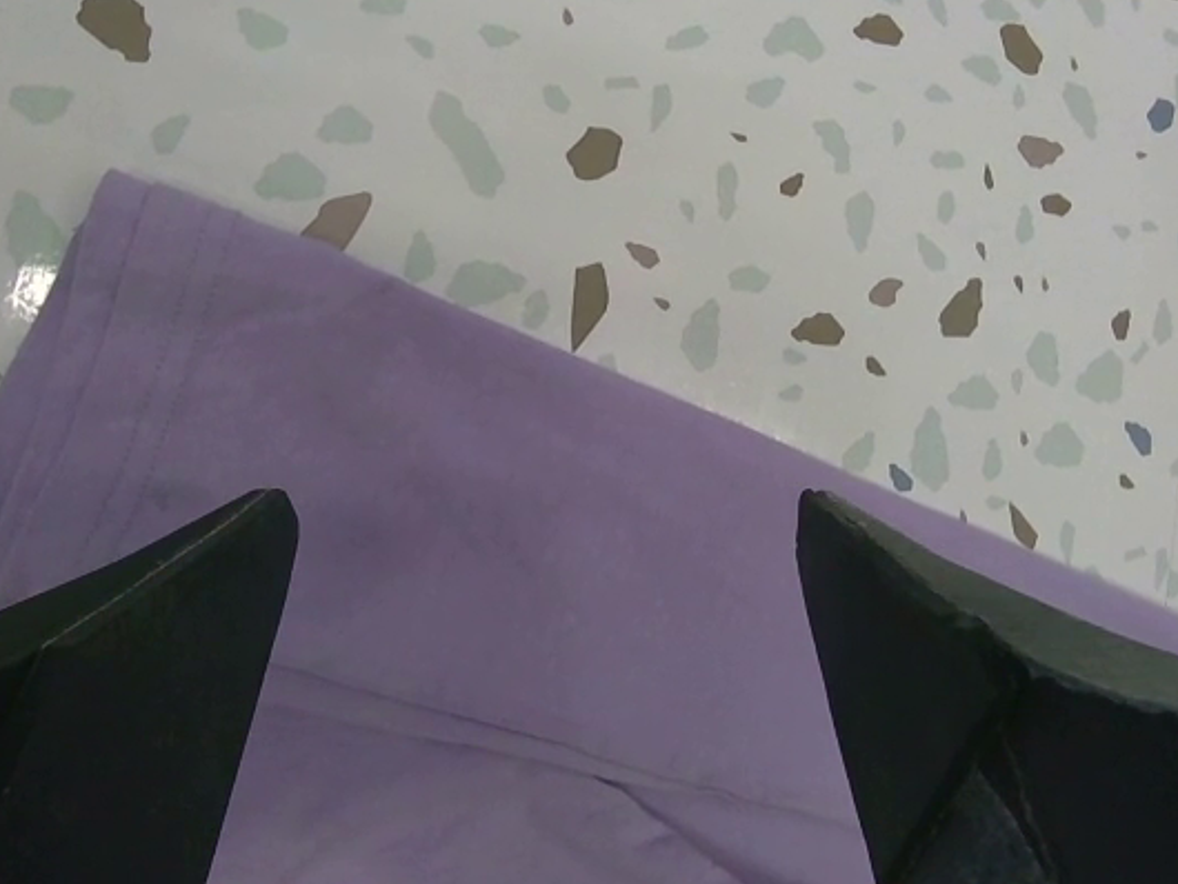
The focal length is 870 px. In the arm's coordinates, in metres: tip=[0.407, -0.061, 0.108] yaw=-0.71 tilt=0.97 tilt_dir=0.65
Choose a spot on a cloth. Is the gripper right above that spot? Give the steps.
Cloth: at (543, 680)
Going straight down, the gripper lands at: (453, 486)
Error right in the picture ≈ 0.026 m
Error up in the picture ≈ -0.055 m
Picture right, in the arm's axes = (cos(yaw), sin(yaw)) = (cos(-0.71), sin(-0.71)) = (0.758, -0.652)
Picture up, in the arm's axes = (-sin(yaw), cos(yaw)) = (0.652, 0.758)
Move = error right × picture right + error up × picture up = 0.026 × (0.758, -0.652) + (-0.055) × (0.652, 0.758) = (-0.016, -0.059) m
New position = tip + move = (0.407, -0.061) + (-0.016, -0.059) = (0.391, -0.120) m
Distance to move = √((-0.016)² + (-0.059)²) = 0.061 m
Lined up (within 0.02 m)? 0.061 ≥ 0.02, so no
